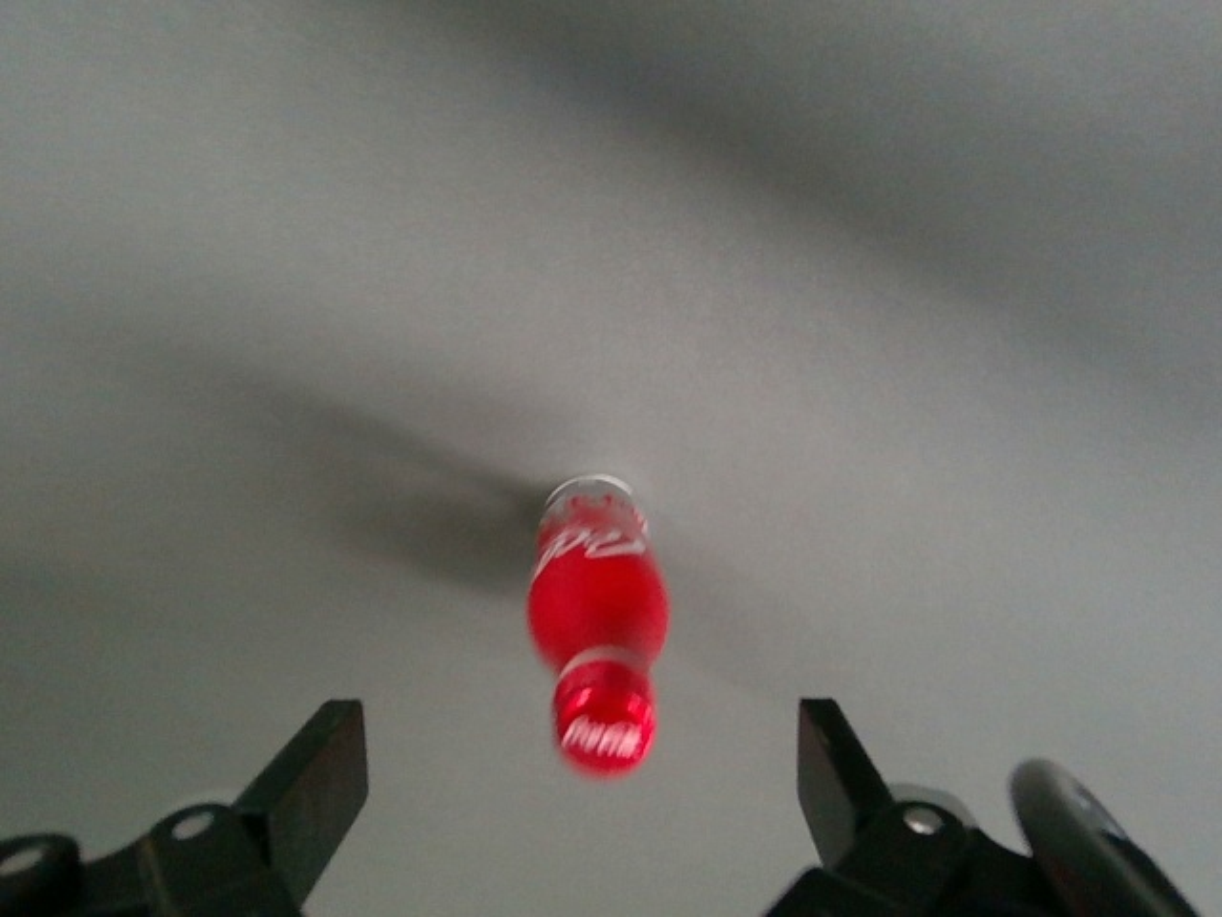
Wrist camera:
Pick the nearer of the bottle and the cap. Reply in plain English.
=> Weighing the bottle against the cap for camera distance, the nearer is the cap.
How wide is the cap from the gripper's point of view? Roughly is fine. Reply in plain English.
=> Measured across, the cap comes to 25 millimeters.
